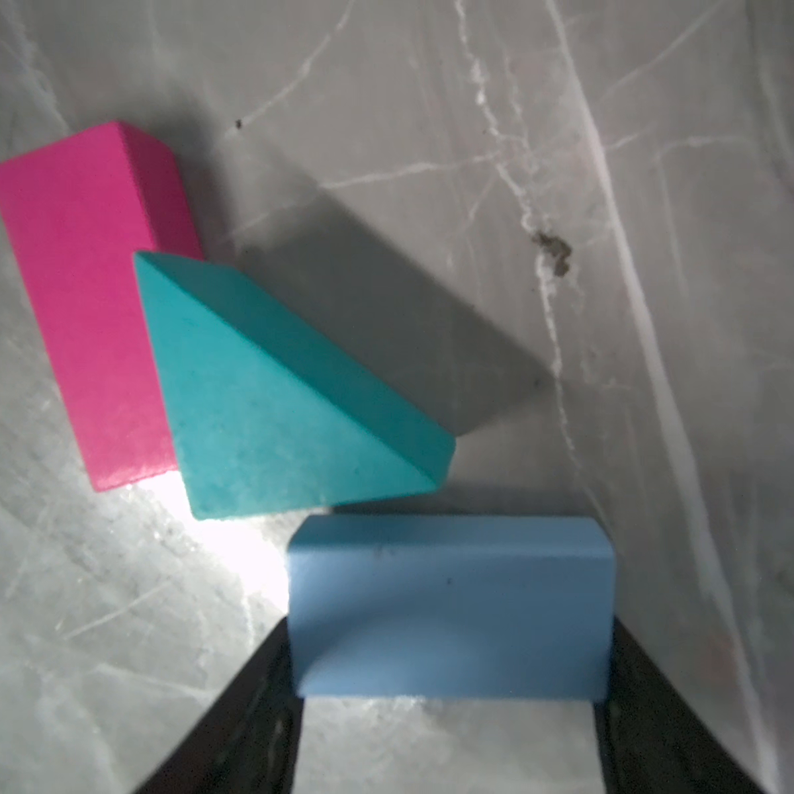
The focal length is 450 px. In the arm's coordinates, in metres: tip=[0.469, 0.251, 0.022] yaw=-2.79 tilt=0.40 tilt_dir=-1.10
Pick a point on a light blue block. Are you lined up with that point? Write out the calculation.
Light blue block: at (446, 605)
Going straight down, the gripper lands at: (446, 648)
Gap right in the image ≈ -0.001 m
Gap up in the image ≈ 0.015 m
Image right, in the arm's axes = (cos(yaw), sin(yaw)) = (cos(-2.79), sin(-2.79)) = (-0.939, -0.344)
Image up, in the arm's axes = (-sin(yaw), cos(yaw)) = (0.344, -0.939)
Move = gap right × image right + gap up × image up = -0.001 × (-0.939, -0.344) + 0.015 × (0.344, -0.939) = (0.006, -0.014) m
New position = tip + move = (0.469, 0.251) + (0.006, -0.014) = (0.475, 0.237) m
Distance to move = √(0.006² + (-0.014)²) = 0.015 m
Lined up (within 0.02 m)? 0.015 < 0.02, so yes
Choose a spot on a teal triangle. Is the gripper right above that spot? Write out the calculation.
Teal triangle: at (262, 413)
Going straight down, the gripper lands at: (446, 648)
Gap right in the image ≈ -0.030 m
Gap up in the image ≈ 0.048 m
Image right, in the arm's axes = (cos(yaw), sin(yaw)) = (cos(-2.79), sin(-2.79)) = (-0.939, -0.344)
Image up, in the arm's axes = (-sin(yaw), cos(yaw)) = (0.344, -0.939)
Move = gap right × image right + gap up × image up = -0.030 × (-0.939, -0.344) + 0.048 × (0.344, -0.939) = (0.045, -0.035) m
New position = tip + move = (0.469, 0.251) + (0.045, -0.035) = (0.514, 0.216) m
Distance to move = √(0.045² + (-0.035)²) = 0.057 m
Lined up (within 0.02 m)? 0.057 ≥ 0.02, so no
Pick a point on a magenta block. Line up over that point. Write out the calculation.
Magenta block: at (83, 296)
Going straight down, the gripper lands at: (446, 648)
Gap right in the image ≈ -0.068 m
Gap up in the image ≈ 0.067 m
Image right, in the arm's axes = (cos(yaw), sin(yaw)) = (cos(-2.79), sin(-2.79)) = (-0.939, -0.344)
Image up, in the arm's axes = (-sin(yaw), cos(yaw)) = (0.344, -0.939)
Move = gap right × image right + gap up × image up = -0.068 × (-0.939, -0.344) + 0.067 × (0.344, -0.939) = (0.087, -0.040) m
New position = tip + move = (0.469, 0.251) + (0.087, -0.040) = (0.556, 0.211) m
Distance to move = √(0.087² + (-0.040)²) = 0.096 m
Already lined up (within 0.02 m)? 0.096 ≥ 0.02, so no
